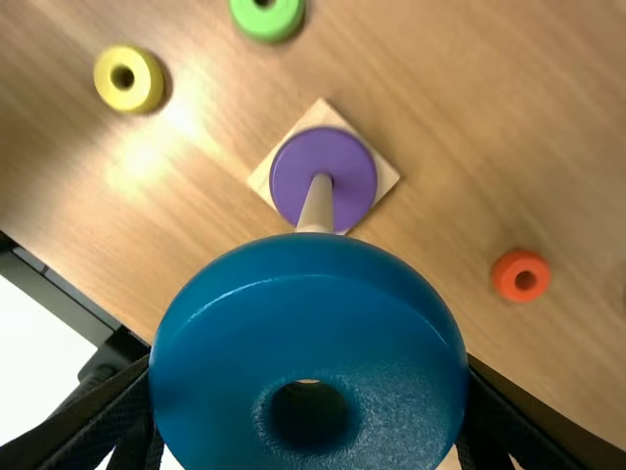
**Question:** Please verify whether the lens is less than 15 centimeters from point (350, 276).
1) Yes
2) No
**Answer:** 1) Yes

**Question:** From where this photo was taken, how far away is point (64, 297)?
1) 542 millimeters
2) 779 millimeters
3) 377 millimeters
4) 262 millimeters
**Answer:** 3) 377 millimeters

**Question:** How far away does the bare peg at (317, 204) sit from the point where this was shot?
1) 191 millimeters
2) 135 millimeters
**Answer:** 1) 191 millimeters

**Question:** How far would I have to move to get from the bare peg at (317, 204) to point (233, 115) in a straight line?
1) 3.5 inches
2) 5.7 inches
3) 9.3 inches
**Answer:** 2) 5.7 inches

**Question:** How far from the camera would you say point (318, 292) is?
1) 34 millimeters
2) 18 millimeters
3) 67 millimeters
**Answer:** 3) 67 millimeters

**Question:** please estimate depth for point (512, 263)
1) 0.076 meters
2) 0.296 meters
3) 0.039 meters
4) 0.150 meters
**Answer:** 2) 0.296 meters

